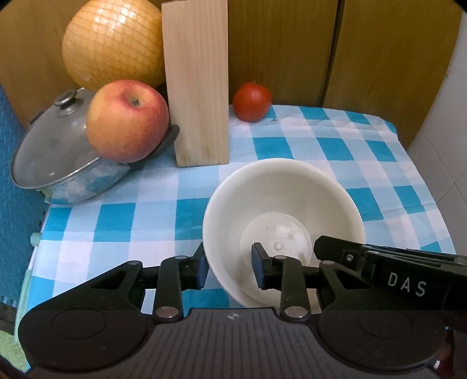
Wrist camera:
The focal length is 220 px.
Input: Which one is closer up, the blue-checked tablecloth located at column 336, row 146 or the netted pomelo located at column 114, row 44? Answer in a sentence.
Output: Between the blue-checked tablecloth located at column 336, row 146 and the netted pomelo located at column 114, row 44, the one that comes first in depth is the netted pomelo.
Input: Before the grasp: does the tomato located at column 252, row 102 fit within a 40 mm grip aperture? (yes/no)
Output: No
